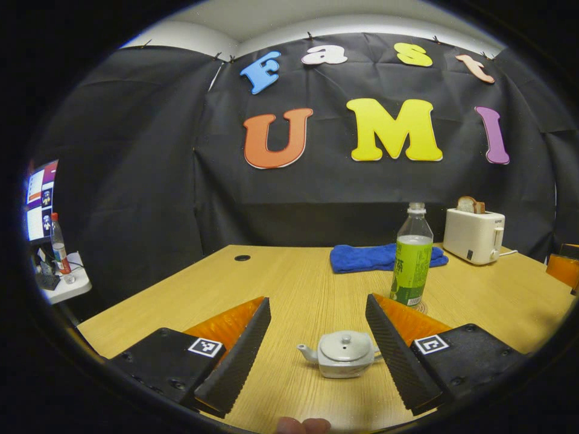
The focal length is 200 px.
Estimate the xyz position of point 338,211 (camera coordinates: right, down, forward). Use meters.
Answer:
(0.173, -0.023, 0.658)

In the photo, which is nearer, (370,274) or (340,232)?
(370,274)

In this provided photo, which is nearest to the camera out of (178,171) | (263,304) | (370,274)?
(263,304)

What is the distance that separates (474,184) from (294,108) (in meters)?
0.83

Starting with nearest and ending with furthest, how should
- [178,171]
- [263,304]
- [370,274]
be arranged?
[263,304] → [370,274] → [178,171]

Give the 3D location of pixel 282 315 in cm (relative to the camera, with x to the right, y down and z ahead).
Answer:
(-1.7, 19.1, 28.7)

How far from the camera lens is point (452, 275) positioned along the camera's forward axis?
31.4 cm

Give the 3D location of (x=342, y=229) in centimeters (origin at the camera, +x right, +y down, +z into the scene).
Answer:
(19.1, 5.3, 66.4)

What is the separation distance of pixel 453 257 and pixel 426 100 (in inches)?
27.21

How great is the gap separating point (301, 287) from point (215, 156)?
737mm

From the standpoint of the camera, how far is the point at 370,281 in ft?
1.25

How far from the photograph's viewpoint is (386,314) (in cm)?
9.8

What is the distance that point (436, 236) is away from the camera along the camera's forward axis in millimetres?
538

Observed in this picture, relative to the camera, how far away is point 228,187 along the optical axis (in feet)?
2.60

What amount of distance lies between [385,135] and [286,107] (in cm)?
45.8

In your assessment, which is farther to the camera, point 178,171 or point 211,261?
point 178,171

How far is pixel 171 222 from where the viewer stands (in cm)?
71.1

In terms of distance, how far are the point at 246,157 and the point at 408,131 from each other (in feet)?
2.18

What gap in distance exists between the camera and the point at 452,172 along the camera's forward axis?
19.10 inches

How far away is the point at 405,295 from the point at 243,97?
1115 millimetres

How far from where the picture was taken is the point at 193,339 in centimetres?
6.7

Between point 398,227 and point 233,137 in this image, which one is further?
point 233,137

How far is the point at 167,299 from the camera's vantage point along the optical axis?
1.033ft
